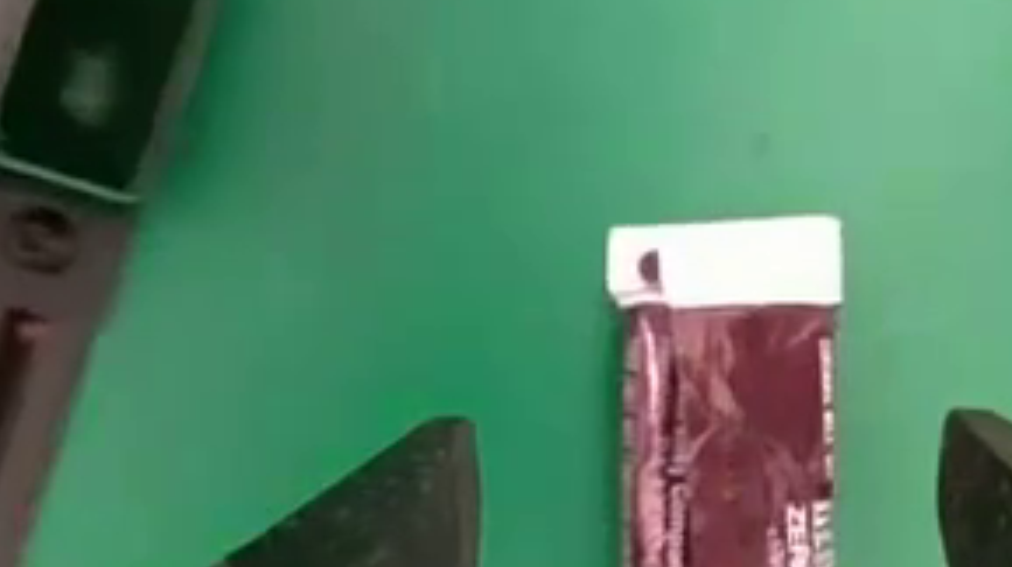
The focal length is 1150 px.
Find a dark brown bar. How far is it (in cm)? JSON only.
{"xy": [726, 505], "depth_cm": 15.3}
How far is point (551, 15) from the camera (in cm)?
16.5
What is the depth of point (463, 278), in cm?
16.4
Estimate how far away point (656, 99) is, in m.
0.166
